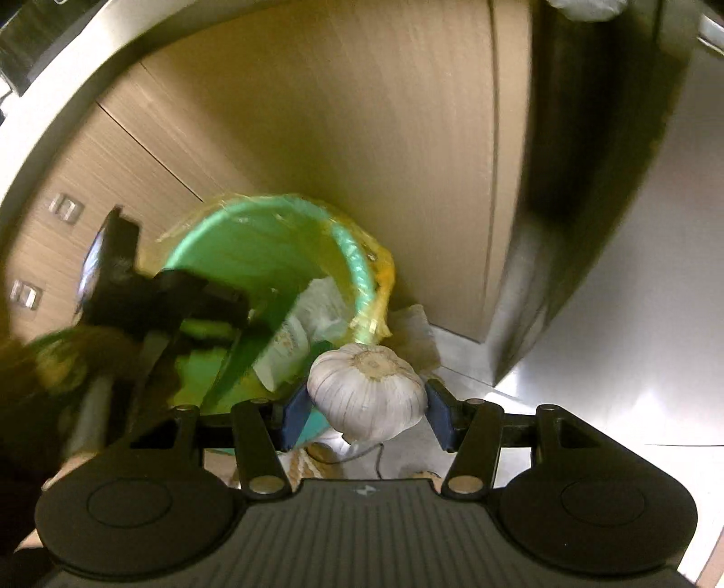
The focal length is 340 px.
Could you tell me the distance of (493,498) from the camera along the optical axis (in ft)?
0.174

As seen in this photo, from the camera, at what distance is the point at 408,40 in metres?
0.149

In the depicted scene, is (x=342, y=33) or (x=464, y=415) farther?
(x=342, y=33)

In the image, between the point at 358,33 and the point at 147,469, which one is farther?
the point at 358,33

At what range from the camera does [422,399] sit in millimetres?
119

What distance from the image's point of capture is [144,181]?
0.325 m

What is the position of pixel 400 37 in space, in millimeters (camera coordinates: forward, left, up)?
(148, -19, 154)

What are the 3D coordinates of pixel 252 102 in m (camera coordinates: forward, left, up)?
(0.249, 0.103, 0.181)

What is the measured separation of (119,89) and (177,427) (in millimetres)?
384

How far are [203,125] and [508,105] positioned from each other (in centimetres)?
30.4

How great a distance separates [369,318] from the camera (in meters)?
0.319

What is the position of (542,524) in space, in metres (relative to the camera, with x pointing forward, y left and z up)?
(0.042, -0.029, -0.037)

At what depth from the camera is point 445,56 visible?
0.499 ft

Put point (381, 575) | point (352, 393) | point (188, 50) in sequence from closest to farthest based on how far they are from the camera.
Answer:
point (381, 575) < point (352, 393) < point (188, 50)

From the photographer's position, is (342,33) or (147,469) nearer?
(147,469)

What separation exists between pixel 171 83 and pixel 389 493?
14.45 inches

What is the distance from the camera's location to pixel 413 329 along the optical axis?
24.40 inches

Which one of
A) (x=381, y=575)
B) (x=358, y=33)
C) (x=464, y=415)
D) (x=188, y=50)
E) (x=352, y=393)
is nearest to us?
(x=381, y=575)

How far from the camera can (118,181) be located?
0.295 m

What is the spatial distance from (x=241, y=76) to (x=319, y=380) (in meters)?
0.252

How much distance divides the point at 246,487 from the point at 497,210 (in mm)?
288

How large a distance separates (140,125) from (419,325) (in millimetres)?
552

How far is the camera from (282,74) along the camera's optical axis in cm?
20.7
